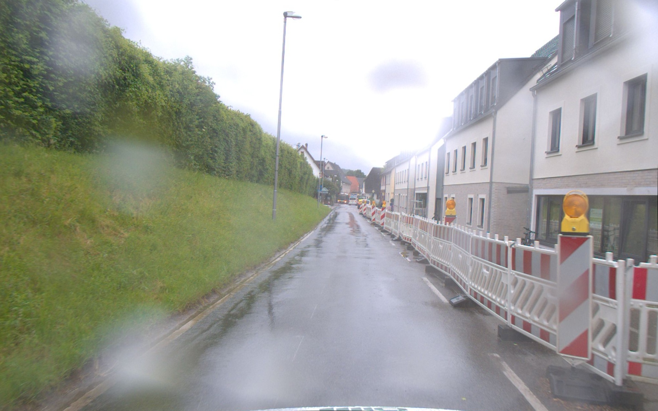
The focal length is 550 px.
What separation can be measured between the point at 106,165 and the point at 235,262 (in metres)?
3.04

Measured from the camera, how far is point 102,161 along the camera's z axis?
1097 centimetres

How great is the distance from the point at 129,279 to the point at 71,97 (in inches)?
256

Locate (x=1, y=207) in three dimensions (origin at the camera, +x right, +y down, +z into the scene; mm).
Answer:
(-3659, 50, 6084)

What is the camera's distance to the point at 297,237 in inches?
835

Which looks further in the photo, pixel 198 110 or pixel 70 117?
pixel 198 110

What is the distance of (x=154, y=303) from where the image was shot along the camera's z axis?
6523 mm

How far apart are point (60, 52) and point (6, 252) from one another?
23.4 feet

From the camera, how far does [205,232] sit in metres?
11.6

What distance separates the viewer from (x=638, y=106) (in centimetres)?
1360

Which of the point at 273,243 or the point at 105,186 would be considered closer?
the point at 105,186

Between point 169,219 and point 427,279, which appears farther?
point 427,279

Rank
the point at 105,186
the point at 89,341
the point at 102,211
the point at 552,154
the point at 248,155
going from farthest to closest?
the point at 248,155 > the point at 552,154 > the point at 105,186 > the point at 102,211 > the point at 89,341

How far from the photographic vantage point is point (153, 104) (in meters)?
15.8

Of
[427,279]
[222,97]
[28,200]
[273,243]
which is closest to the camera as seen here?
[28,200]

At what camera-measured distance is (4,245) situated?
5.61 m

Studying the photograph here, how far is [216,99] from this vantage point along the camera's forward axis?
75.4 feet

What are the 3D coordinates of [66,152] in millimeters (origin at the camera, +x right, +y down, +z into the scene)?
(-5133, -911, 10606)

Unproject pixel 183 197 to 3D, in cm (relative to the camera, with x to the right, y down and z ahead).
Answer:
(-346, -9, 1265)

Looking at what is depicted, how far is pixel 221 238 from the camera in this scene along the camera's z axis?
12.1 meters

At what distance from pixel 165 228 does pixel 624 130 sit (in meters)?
11.1

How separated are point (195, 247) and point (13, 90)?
4136 mm

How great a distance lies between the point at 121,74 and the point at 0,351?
10759mm
